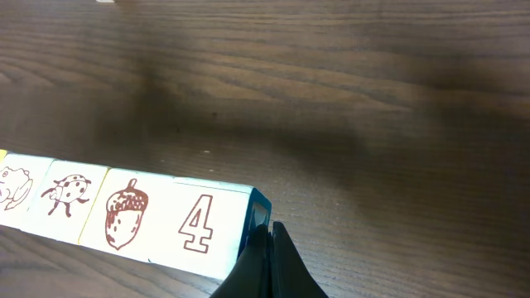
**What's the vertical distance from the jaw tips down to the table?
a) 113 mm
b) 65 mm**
a)

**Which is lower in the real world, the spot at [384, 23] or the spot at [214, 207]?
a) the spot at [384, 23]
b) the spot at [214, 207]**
a)

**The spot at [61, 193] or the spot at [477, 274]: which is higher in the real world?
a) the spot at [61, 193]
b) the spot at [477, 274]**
a)

